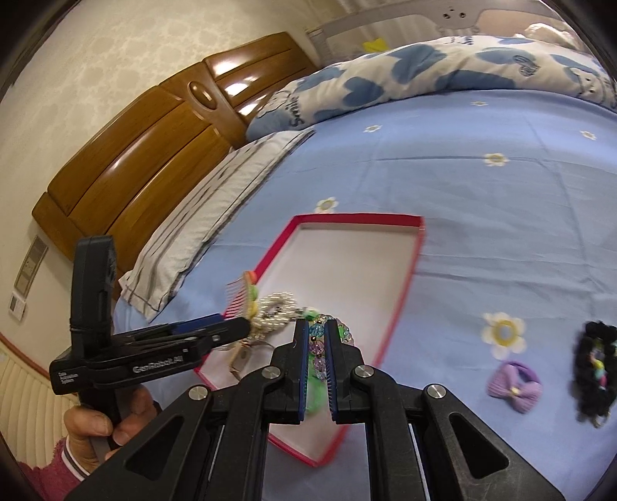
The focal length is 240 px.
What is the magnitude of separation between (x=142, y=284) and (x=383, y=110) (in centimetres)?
85.9

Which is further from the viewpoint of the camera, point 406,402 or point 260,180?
point 260,180

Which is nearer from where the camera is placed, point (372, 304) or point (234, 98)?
point (372, 304)

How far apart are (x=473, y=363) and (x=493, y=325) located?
41mm

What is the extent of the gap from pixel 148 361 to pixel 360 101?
856mm

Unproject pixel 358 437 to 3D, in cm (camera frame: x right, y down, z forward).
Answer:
(3.8, 14.7, 16.1)

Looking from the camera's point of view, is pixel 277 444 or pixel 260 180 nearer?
pixel 277 444

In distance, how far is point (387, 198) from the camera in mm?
347

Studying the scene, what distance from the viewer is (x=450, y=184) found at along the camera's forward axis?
0.984ft

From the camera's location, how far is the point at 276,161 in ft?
2.161

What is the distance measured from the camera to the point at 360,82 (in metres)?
0.609

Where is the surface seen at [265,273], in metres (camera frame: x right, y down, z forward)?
(-0.072, 0.013, 0.350)

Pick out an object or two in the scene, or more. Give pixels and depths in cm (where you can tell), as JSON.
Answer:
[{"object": "blue heart quilt", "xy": [424, 73]}, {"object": "striped pillow", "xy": [216, 204], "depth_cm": 56.7}, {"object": "purple bow", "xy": [515, 389]}, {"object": "black scrunchie", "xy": [596, 370]}, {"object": "wooden headboard", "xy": [147, 154], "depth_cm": 68.0}, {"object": "pastel bead bracelet", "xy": [317, 332]}]

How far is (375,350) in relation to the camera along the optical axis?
212 millimetres

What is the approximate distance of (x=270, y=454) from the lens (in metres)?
0.176

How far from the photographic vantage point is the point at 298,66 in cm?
112.7

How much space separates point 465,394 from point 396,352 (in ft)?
0.258

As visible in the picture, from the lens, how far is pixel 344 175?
0.447 m
